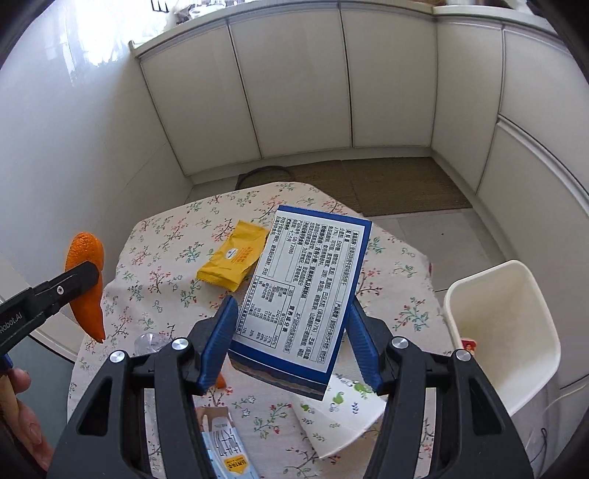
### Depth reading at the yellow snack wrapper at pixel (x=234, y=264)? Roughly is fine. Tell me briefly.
Maybe 320 mm.

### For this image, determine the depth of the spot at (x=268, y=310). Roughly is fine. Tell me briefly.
Estimated at 112 mm.

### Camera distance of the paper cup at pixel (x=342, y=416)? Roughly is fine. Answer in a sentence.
I'd say 158 mm.

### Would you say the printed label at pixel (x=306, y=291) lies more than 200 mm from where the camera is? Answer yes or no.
no

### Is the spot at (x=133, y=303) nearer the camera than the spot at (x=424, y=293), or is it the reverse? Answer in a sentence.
The spot at (x=424, y=293) is nearer.

